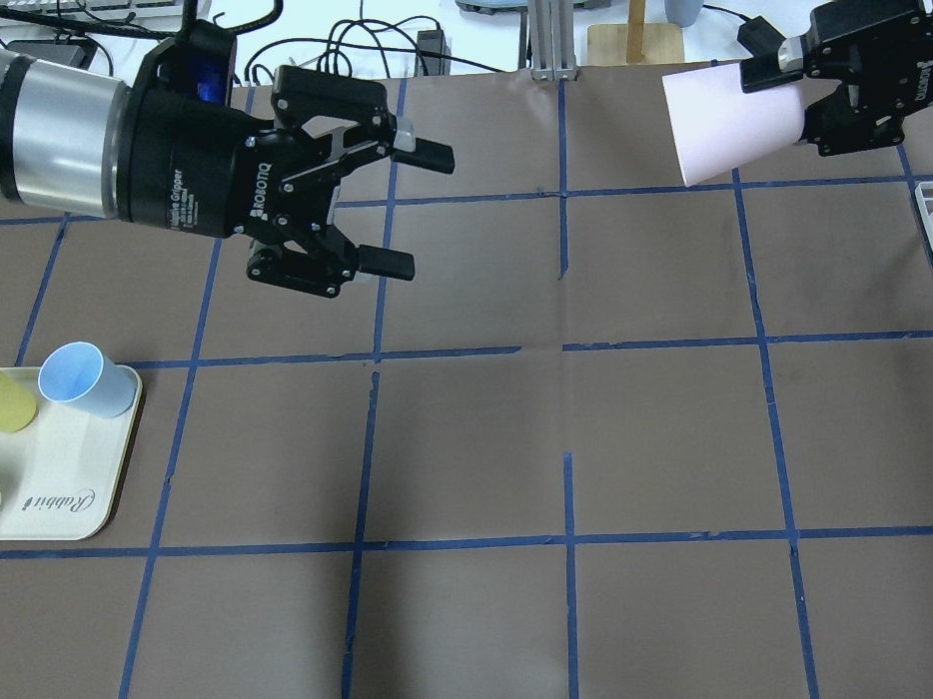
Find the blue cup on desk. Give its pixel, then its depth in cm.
(680, 13), 117.9 cm
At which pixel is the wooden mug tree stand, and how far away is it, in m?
(633, 41), 1.141 m
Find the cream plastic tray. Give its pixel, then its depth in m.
(58, 475), 0.842 m
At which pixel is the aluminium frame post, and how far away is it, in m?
(551, 22), 0.972 m
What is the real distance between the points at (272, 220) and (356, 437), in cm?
48.0
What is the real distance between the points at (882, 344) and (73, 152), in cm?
83.2
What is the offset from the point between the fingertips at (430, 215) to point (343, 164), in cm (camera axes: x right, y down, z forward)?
-3.8, -1.6, -5.9
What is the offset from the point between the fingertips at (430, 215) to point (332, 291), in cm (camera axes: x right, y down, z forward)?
-6.9, 4.7, 1.9
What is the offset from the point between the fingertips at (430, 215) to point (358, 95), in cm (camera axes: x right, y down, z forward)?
-2.9, -5.3, -6.4
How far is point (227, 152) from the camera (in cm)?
37.0
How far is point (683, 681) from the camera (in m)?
0.717
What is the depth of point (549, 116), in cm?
104.0
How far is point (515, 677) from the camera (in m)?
0.727
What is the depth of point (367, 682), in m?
0.738
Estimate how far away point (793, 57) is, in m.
0.434
